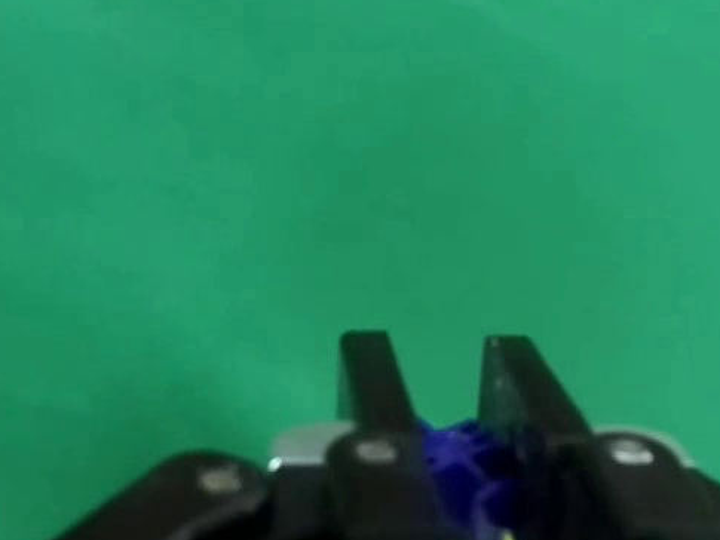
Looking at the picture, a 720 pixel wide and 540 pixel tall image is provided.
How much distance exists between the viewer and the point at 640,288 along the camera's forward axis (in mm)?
352

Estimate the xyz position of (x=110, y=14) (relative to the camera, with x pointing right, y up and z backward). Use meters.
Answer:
(-0.074, 0.076, -0.317)

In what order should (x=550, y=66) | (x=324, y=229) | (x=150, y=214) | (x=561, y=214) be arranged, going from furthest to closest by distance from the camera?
(x=550, y=66), (x=561, y=214), (x=324, y=229), (x=150, y=214)

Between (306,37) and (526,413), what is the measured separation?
0.223 meters

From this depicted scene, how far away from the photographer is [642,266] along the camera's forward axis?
35.6cm

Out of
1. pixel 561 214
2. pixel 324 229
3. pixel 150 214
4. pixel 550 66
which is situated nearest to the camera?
pixel 150 214

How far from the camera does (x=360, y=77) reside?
1.129 feet

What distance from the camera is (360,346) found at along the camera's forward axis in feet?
0.537

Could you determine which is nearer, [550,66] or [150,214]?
[150,214]

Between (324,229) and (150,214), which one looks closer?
(150,214)

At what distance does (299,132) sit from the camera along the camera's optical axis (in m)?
0.326

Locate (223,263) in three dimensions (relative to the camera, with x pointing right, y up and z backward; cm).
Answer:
(-3.8, 0.2, -29.6)

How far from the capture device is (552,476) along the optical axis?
13.5 centimetres

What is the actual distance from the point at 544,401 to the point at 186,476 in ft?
0.169

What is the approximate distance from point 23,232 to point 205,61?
0.269 feet

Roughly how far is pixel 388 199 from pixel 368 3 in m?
0.074

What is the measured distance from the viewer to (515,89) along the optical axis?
1.208 ft

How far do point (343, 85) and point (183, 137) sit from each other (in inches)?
2.32

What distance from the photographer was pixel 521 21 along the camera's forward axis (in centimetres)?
38.4

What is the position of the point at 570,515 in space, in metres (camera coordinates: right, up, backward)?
(0.024, -0.028, -0.129)

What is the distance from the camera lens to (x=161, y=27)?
0.323 m
